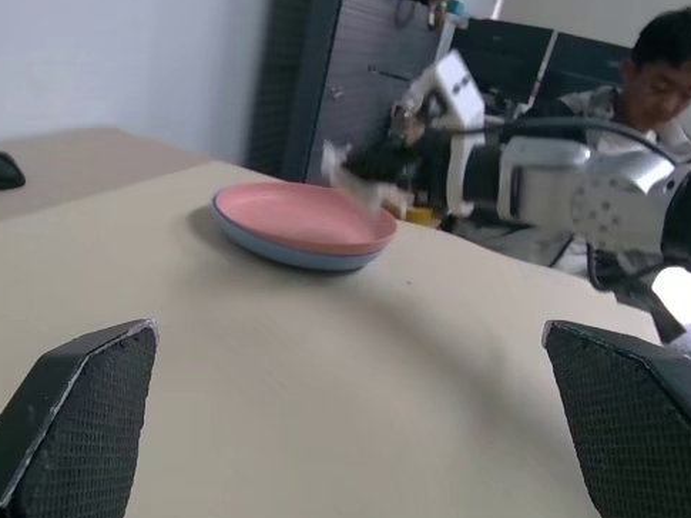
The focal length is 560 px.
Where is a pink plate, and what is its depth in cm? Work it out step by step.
Location: (294, 215)
Opposite edges: (215, 202), (395, 232)
Size in the image = sqrt((395 - 215)**2 + (232 - 202)**2) = 182 px
True size ~ 18.8 cm
Depth = focal length * true size / size in the image = 560 * 18.8 / 182 = 57.8 cm
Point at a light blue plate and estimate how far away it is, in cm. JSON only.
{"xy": [285, 255], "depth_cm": 50.1}
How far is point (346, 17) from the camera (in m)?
1.099
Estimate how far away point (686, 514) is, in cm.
6.4
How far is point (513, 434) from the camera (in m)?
0.357
